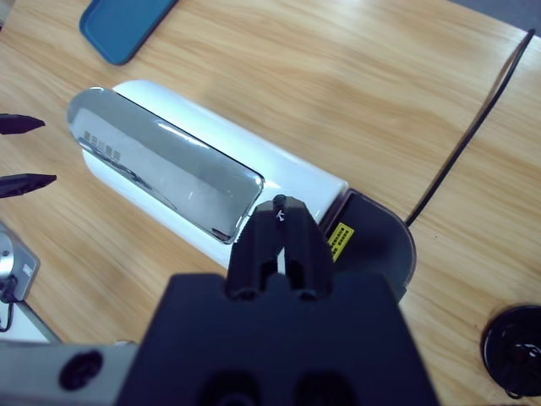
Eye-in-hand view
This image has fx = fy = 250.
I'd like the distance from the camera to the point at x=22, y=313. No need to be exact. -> 50 centimeters.
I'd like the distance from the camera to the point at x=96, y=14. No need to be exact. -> 48 centimeters.
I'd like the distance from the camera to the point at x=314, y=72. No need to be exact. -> 37 centimeters.
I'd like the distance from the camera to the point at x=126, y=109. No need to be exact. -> 18 centimeters.
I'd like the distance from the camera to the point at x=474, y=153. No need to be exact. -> 32 centimeters.
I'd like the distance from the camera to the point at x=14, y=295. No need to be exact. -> 49 centimeters.
